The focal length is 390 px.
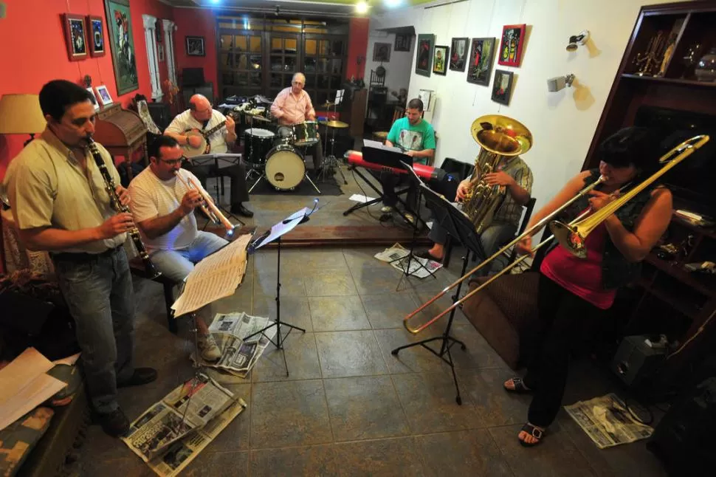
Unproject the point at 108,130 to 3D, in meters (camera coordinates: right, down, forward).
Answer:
(-2.43, -1.05, 3.82)

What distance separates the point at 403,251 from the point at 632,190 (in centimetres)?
262

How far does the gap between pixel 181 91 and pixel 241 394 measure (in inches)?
316

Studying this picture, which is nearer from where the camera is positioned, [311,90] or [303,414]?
[303,414]

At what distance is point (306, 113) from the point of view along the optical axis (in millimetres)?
5977

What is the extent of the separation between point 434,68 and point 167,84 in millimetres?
4903

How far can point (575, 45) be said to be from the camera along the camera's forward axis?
334 centimetres

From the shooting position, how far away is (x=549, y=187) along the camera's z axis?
3.76 m

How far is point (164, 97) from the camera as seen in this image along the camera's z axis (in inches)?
293

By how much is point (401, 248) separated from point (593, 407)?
2.26 m

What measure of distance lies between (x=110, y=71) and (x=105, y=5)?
73 centimetres

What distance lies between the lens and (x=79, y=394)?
2.02m

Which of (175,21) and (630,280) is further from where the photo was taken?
(175,21)

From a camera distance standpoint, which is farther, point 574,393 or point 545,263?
point 574,393

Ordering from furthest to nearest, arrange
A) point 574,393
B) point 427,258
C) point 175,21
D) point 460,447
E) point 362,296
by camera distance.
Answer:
point 175,21 → point 427,258 → point 362,296 → point 574,393 → point 460,447

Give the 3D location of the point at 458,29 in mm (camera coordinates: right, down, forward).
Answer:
(1397, -2914, 5500)

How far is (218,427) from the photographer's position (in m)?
2.17

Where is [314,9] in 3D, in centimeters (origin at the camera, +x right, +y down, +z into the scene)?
(-89, -471, 809)

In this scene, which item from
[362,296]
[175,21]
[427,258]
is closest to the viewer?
[362,296]

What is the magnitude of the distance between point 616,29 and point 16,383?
4.44 meters

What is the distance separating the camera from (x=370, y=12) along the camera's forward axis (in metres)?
8.22

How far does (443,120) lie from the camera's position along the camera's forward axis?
5.94 meters

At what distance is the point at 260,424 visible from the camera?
2.22m
